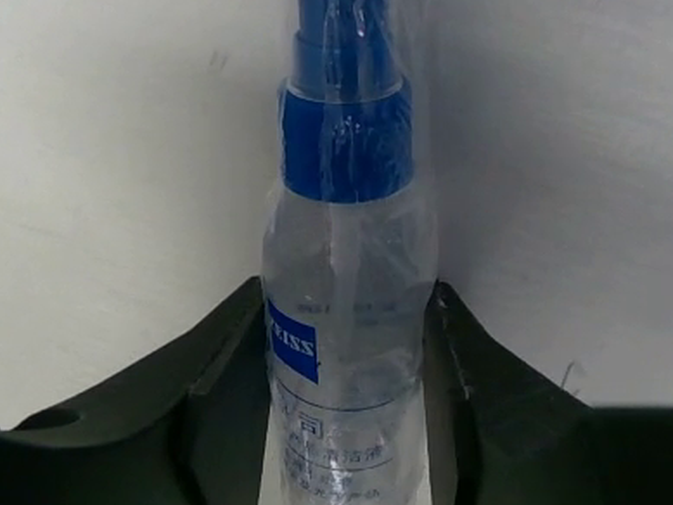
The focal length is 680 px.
From the viewpoint of this photo, the spot at pixel (303, 168) is 0.117 m away.
Between the spot at pixel (277, 153) and the spot at pixel (358, 132), the one lying at greater depth is the spot at pixel (277, 153).
The direct distance between the spot at pixel (345, 270) and the spot at pixel (526, 118) works out to 0.044 m.
